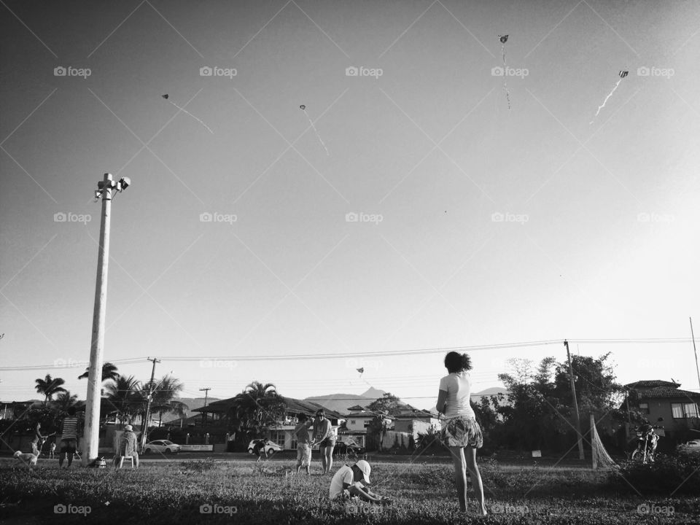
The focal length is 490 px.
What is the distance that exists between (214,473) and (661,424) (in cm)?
4595

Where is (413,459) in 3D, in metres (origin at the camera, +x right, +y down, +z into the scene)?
(4.07, 12.54, 31.41)

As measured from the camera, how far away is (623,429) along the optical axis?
4234 centimetres

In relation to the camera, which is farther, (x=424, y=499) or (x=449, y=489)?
(x=449, y=489)

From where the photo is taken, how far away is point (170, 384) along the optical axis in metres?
57.6

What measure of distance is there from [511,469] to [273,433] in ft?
117

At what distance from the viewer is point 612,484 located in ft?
36.1

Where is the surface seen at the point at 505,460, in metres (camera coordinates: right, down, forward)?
(9.00, 11.45, 28.45)

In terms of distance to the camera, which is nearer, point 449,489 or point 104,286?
point 449,489

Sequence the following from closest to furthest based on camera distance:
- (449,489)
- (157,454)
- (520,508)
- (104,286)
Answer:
(520,508) → (449,489) → (104,286) → (157,454)

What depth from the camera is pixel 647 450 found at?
1853cm

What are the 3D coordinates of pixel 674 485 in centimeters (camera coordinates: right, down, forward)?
(671, 462, 1017)

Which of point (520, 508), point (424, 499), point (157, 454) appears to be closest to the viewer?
point (520, 508)

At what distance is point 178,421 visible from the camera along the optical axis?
75125mm

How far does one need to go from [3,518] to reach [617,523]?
9.05 meters

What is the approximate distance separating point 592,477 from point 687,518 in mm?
6194

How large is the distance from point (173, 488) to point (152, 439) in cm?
5458

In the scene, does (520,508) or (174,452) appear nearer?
(520,508)

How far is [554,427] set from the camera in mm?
42281

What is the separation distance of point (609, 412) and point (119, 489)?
44.6m

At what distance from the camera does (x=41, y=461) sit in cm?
2506

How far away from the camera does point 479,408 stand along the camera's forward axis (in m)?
46.3

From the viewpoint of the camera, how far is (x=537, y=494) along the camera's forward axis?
10.1 metres
